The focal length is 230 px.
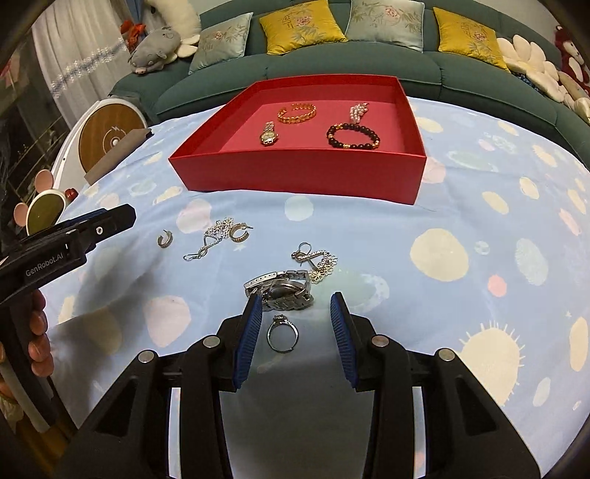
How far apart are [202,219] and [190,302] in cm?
8.3

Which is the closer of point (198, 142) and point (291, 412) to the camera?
point (291, 412)

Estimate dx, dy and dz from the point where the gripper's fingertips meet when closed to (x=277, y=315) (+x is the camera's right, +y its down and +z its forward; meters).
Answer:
(-0.012, 0.012, 0.008)

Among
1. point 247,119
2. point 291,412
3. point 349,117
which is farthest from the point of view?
point 247,119

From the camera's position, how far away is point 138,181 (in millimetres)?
295

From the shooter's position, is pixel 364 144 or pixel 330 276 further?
pixel 364 144

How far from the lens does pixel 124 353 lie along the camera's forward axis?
0.438 ft

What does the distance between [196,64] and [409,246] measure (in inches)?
60.31

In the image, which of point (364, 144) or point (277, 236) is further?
point (364, 144)

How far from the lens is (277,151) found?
0.532ft

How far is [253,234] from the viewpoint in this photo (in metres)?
0.182

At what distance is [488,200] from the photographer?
15.6cm

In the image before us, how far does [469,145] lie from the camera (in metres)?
0.205

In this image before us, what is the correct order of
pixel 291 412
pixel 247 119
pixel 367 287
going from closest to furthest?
pixel 291 412, pixel 367 287, pixel 247 119

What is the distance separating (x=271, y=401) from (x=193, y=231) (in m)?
0.159

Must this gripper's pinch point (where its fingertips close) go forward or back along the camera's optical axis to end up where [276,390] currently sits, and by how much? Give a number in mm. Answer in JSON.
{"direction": "back", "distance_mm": 19}

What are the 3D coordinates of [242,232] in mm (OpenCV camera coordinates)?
(-44, -5, 186)

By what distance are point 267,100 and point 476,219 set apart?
1.192 feet

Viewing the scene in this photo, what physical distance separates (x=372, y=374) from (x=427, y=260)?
0.343 feet

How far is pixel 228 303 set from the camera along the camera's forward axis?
0.150 meters

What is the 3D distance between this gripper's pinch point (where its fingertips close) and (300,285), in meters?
0.011

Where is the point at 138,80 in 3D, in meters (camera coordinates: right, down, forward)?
(-0.894, -0.903, 0.817)

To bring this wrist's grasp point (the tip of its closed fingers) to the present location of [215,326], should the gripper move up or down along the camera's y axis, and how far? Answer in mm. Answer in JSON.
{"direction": "down", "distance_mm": 24}

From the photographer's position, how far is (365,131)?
239mm

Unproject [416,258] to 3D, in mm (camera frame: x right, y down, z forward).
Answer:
(85, 14, 142)

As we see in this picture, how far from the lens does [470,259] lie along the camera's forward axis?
13.1 cm

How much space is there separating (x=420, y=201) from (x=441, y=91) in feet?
2.671
